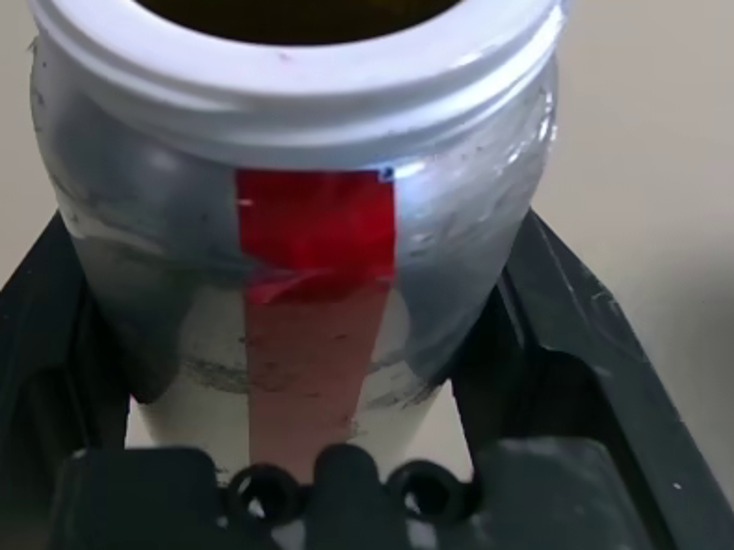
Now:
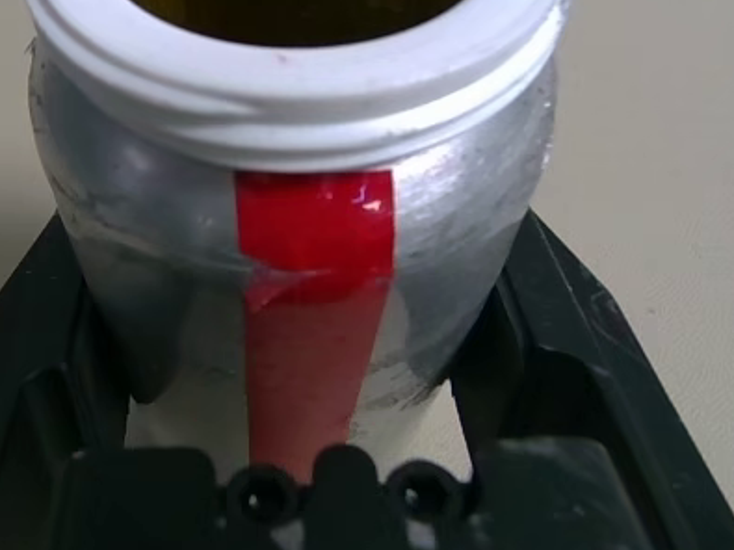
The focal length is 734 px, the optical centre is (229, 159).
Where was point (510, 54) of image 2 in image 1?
on the gripper
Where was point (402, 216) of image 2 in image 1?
moved
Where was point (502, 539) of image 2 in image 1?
on the gripper
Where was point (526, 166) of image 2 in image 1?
on the gripper
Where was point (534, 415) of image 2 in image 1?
on the gripper
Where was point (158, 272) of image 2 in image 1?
on the gripper
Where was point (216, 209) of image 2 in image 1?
moved
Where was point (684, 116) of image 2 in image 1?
hidden
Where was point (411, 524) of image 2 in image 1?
on the gripper
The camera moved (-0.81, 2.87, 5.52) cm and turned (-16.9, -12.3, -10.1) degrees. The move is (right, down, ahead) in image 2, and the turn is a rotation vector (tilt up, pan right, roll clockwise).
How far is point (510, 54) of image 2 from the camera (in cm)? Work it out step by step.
Match in image 1: it moves with the camera, so can't triangulate
Depth ≈ 5.9 cm
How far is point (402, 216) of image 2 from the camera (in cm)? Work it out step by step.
Match in image 1: it moved, so can't triangulate
Depth ≈ 6.1 cm
